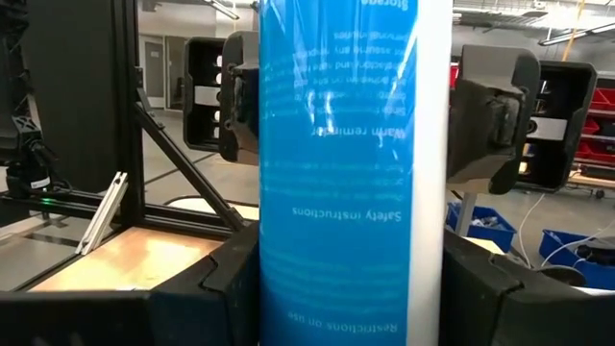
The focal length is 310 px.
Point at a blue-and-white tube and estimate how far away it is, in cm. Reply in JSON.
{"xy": [356, 54], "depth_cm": 6.5}
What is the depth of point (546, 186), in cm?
14.7
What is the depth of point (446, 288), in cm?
7.7
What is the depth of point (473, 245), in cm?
7.9
